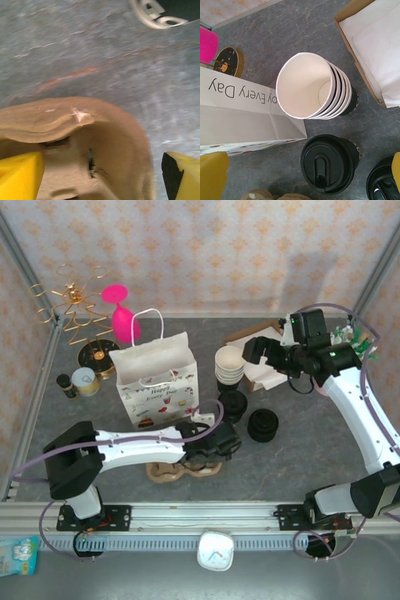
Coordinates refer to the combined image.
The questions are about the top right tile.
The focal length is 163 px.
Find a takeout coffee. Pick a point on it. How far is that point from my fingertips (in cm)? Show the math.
Where the fingertips would meet: at (311, 159), depth ≈ 9.3 cm
Takeout coffee: at (327, 168), depth ≈ 23.5 cm
Ahead = object depth - fingertip depth = 23.5 - 9.3 = 14.2 cm
Right of the fingertips ≈ 2.5 cm
Down from the fingertips ≈ 6.7 cm
Distance = sqrt(ahead^2 + right^2 + down^2) = sqrt(14.2^2 + 2.5^2 + 6.7^2) = 15.9 cm
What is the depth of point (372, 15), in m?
0.335
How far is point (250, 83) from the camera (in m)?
0.295
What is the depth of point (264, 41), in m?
0.530
